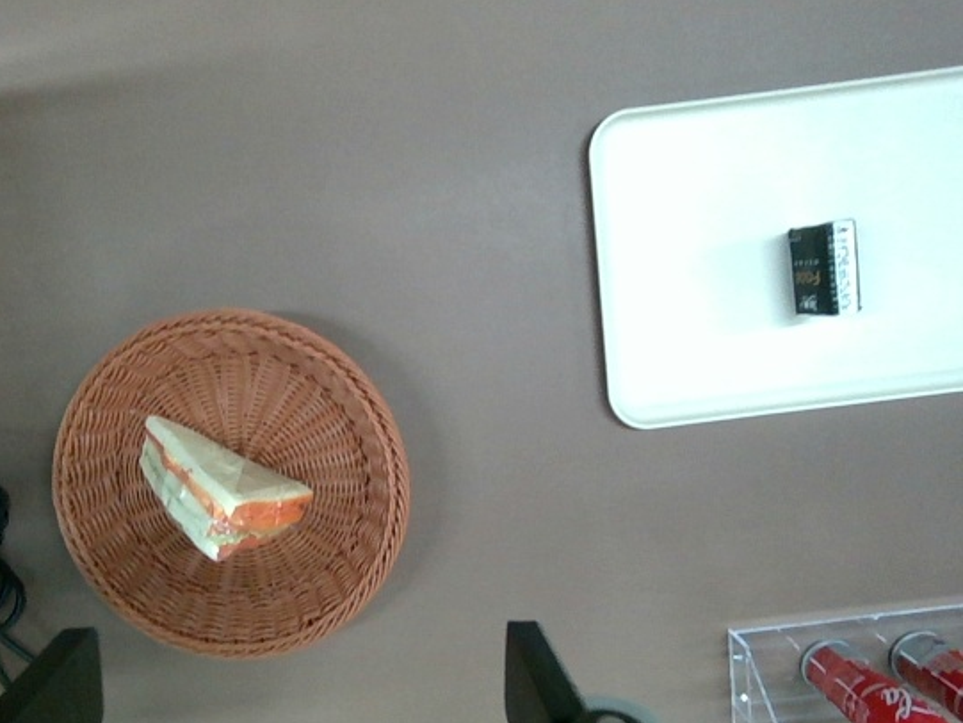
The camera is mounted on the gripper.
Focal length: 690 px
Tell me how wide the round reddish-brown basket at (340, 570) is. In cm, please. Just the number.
28.9
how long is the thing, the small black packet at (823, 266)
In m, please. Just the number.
0.071
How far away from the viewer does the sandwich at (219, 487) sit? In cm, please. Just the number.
49.7
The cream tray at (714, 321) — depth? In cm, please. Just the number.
59.0
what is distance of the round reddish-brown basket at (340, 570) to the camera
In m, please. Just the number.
0.597
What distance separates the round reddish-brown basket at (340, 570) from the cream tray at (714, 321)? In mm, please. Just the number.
387
